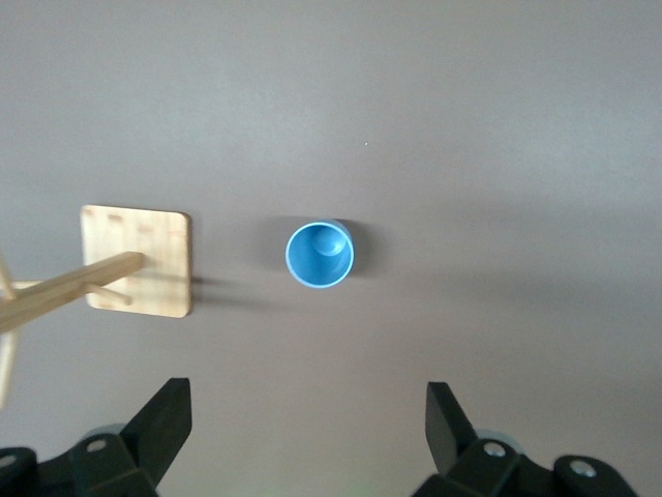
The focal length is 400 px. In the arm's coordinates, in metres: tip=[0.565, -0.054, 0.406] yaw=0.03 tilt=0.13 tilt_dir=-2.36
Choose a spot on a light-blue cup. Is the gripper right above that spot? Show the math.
Light-blue cup: at (321, 247)
Going straight down, the gripper lands at: (352, 253)
Error right in the image ~ -0.047 m
Error up in the image ~ -0.003 m
Image right, in the arm's axes = (cos(yaw), sin(yaw)) = (cos(0.03), sin(0.03)) = (1.000, 0.030)
Image up, in the arm's axes = (-sin(yaw), cos(yaw)) = (-0.030, 1.000)
Move = error right * image right + error up * image up = -0.047 * (1.000, 0.030) + (-0.003) * (-0.030, 1.000) = (-0.047, -0.004) m
New position = tip + move = (0.565, -0.054) + (-0.047, -0.004) = (0.518, -0.058) m
Distance to move = sqrt((-0.047)**2 + (-0.004)**2) = 0.047 m
Lined up (within 0.02 m)? 0.047 >= 0.02, so no
